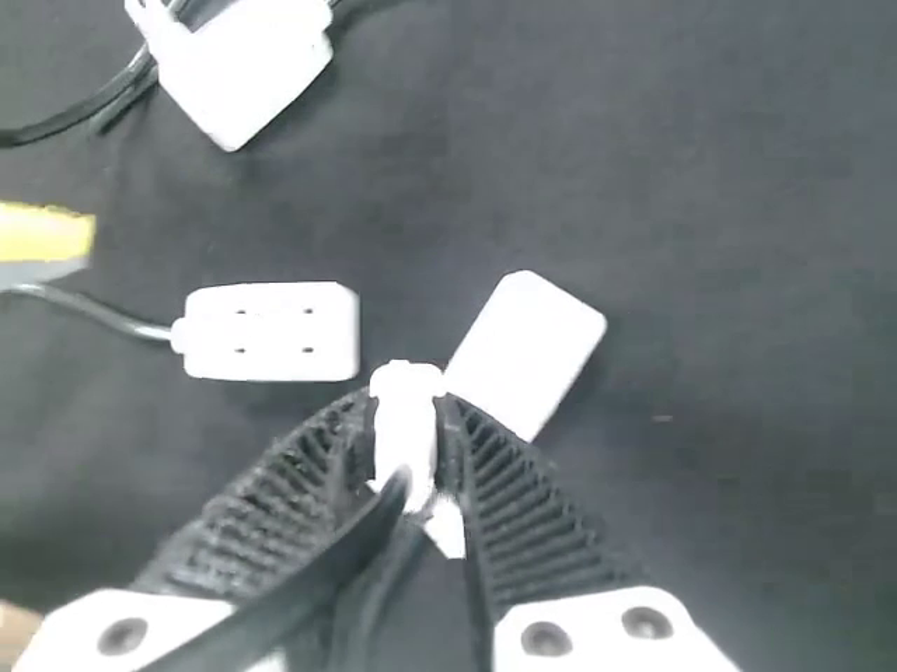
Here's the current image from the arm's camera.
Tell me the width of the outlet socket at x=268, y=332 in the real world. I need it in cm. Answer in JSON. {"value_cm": 3.0}
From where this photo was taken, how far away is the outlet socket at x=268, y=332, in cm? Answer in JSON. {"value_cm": 19.1}
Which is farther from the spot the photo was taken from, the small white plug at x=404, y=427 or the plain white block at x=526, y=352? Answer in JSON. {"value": "plain white block"}
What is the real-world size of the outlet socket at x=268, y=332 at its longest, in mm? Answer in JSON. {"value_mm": 59}
